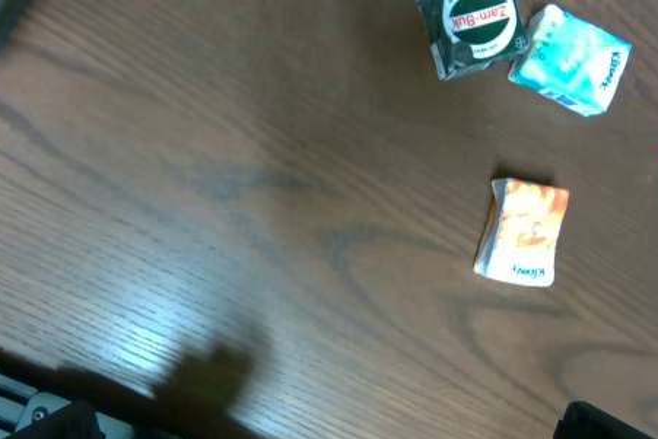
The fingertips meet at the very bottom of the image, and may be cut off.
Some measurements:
Should you shift left or right to be lined up with the snack bag located at (530, 206)?
=> right
you're the gripper. is the teal packet located at (572, 64) less than 900 millimetres from your fingertips?
=> yep
Along the gripper's forward direction, how far do the fingertips have left to the snack bag located at (530, 206) (millimeters)?
=> 250
